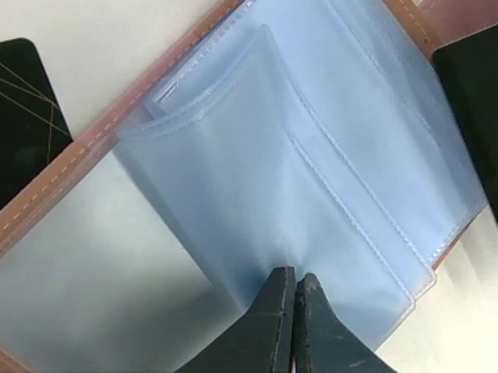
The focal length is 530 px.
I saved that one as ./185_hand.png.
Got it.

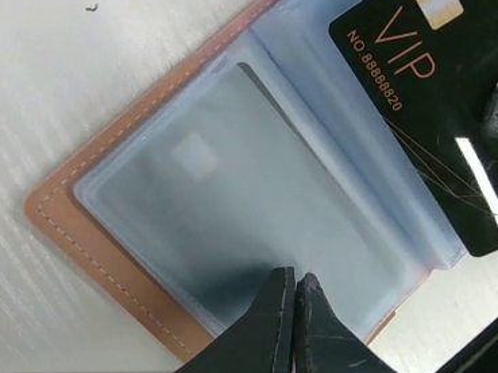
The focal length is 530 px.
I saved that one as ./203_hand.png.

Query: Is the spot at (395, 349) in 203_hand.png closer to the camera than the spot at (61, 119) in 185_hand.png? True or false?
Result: false
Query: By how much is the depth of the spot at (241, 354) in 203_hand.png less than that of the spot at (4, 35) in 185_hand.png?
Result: 0.044 m
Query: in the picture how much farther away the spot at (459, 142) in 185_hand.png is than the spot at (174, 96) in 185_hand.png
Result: 0.027 m
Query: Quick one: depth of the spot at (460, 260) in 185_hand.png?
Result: 0.176 m
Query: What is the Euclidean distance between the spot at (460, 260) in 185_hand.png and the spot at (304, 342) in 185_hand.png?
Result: 0.106 m
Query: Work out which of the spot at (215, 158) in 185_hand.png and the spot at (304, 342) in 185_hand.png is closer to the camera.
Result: the spot at (304, 342) in 185_hand.png
